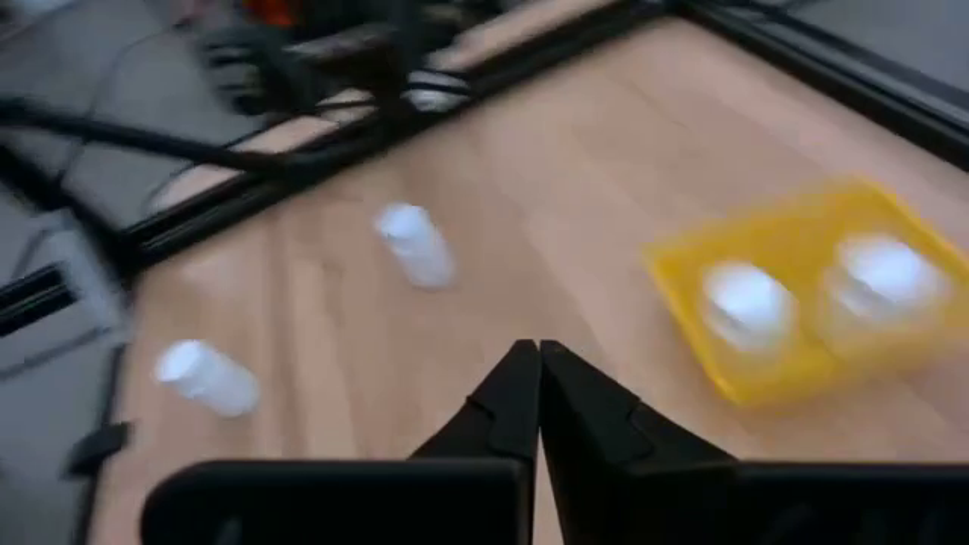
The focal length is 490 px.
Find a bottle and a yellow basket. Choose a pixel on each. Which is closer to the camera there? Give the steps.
Bottle: pixel (409, 232), depth ≈ 39.0 cm
Yellow basket: pixel (785, 239), depth ≈ 33.8 cm
Comparison: 33.8 < 39.0
Answer: yellow basket
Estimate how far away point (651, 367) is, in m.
0.337
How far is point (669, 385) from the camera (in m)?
0.327
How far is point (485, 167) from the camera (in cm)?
52.3
